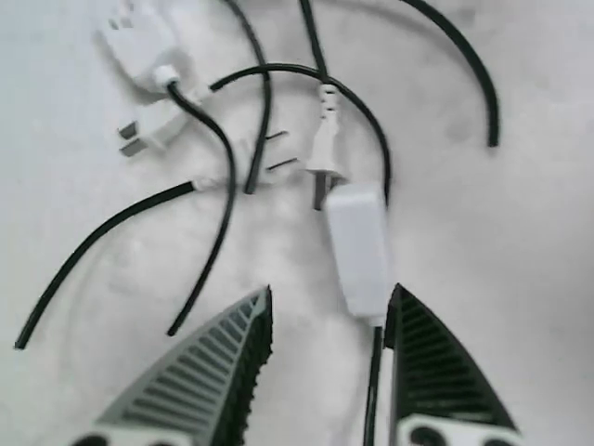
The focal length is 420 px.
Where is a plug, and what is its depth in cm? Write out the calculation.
Location: (139, 36)
Edges: (118, 62), (168, 24)
Span in pixels = sqrt((168 - 118)^2 + (62 - 24)^2) = 63 px
Physical span ≈ 2.6 cm
Distance from the camera = focal length * physical span / span in pixels = 420 * 2.6 / 63 = 17.3 cm
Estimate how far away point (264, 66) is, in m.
0.171
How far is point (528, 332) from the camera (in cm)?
16.3
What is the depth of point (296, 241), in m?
0.179
